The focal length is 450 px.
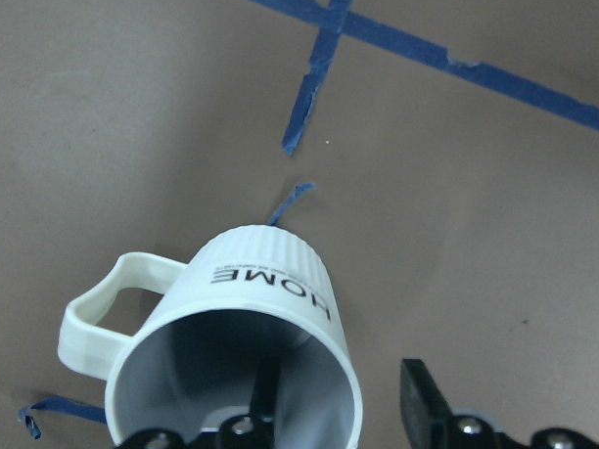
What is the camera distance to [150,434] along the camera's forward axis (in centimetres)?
10.5

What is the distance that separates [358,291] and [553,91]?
13.7 centimetres

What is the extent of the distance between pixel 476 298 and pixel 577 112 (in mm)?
106

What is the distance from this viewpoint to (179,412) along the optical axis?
18.6cm

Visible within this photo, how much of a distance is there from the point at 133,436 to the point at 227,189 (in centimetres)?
13.8

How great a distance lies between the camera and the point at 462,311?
0.806ft

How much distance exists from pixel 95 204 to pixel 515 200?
21.2 cm

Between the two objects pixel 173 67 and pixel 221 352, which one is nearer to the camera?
pixel 173 67

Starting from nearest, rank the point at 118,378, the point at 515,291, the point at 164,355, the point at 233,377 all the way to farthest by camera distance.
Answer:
1. the point at 118,378
2. the point at 164,355
3. the point at 233,377
4. the point at 515,291

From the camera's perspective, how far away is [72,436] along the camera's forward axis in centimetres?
26.6

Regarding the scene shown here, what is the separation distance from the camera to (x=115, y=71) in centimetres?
21.2

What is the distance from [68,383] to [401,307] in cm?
19.1

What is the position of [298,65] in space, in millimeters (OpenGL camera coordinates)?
(-1, 74, -211)

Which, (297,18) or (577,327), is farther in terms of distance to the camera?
(577,327)

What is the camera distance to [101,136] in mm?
220

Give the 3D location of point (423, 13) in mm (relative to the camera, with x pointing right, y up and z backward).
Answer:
(56, 96, -205)

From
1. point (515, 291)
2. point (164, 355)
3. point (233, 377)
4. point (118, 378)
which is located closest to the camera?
point (118, 378)

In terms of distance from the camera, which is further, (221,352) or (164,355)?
(221,352)

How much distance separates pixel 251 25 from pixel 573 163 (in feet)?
0.559

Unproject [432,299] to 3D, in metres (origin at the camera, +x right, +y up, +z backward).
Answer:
(0.071, -0.041, -0.244)

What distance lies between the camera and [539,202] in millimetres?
230

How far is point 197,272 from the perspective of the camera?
176 mm

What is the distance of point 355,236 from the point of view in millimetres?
234
